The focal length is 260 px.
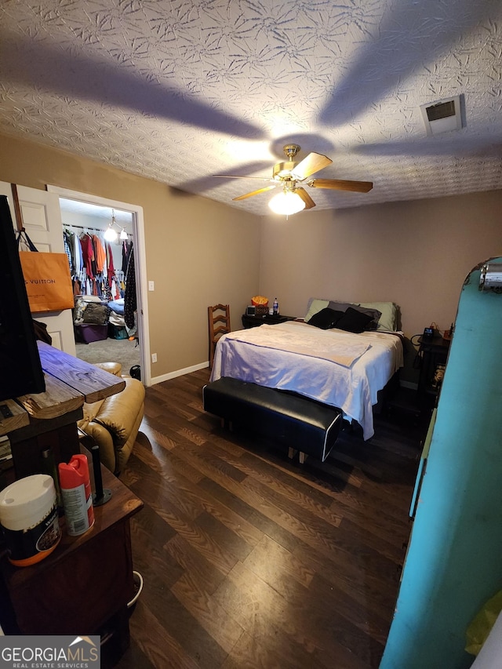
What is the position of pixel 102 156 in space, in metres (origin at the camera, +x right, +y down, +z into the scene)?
(-1.34, -1.61, 2.39)

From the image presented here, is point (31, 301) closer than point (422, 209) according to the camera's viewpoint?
Yes

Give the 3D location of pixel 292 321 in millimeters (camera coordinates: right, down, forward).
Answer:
(615, -195, 3877)

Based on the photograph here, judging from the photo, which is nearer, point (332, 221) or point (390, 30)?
point (390, 30)

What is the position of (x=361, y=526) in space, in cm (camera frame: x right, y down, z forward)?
(64, 111, 153)

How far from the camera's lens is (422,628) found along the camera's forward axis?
0.75 metres

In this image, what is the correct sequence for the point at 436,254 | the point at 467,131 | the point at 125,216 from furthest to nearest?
the point at 125,216 > the point at 436,254 > the point at 467,131

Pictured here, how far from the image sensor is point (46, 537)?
694 mm

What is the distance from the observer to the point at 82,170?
246cm

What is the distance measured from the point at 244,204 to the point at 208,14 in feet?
9.13

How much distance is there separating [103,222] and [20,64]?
5031mm

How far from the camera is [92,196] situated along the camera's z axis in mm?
2535

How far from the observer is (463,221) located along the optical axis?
3070 millimetres

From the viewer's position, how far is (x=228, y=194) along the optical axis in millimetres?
3393

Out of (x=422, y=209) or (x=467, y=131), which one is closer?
(x=467, y=131)

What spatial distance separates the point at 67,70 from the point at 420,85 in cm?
185

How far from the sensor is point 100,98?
1582 millimetres

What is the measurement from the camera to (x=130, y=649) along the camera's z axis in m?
1.01

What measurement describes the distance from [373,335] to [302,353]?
136 cm

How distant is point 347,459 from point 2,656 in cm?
200

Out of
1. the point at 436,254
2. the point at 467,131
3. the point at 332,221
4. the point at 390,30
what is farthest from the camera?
the point at 332,221

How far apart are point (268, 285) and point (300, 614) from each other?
4151 millimetres

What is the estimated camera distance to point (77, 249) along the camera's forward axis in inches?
200
